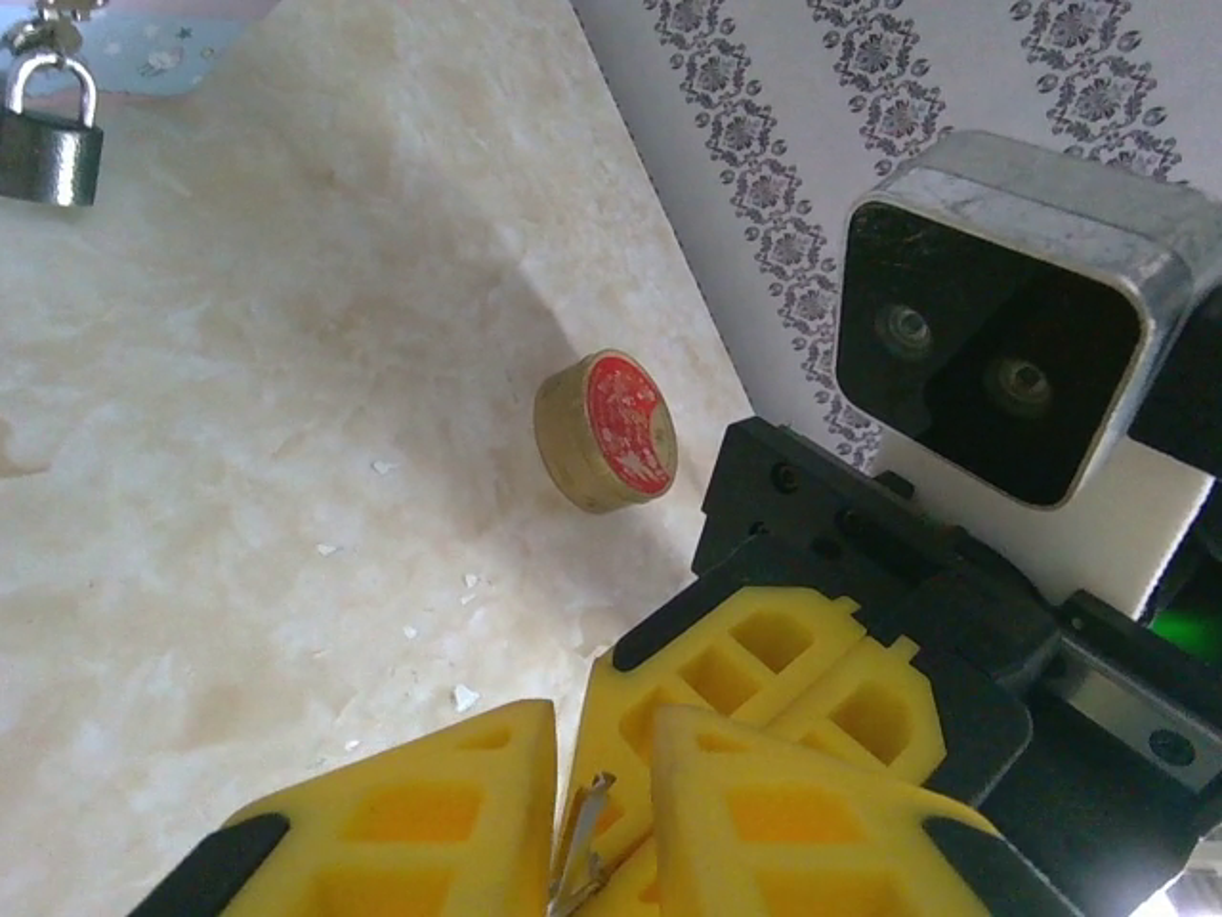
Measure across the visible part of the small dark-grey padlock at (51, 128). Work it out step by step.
True size ≈ 4.8 cm
Endpoints: (51, 52), (51, 203)
Size in pixels = 203 - 52 = 151 px
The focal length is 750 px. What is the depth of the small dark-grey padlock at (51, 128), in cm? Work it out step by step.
Depth = focal length * true size / size in pixels = 750 * 4.8 / 151 = 23.8 cm
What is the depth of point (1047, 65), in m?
0.59
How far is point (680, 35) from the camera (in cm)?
70.9
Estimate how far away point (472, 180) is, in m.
0.48
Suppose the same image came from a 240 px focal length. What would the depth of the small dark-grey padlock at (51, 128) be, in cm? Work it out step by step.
Depth = focal length * true size / size in pixels = 240 * 4.8 / 151 = 7.6 cm
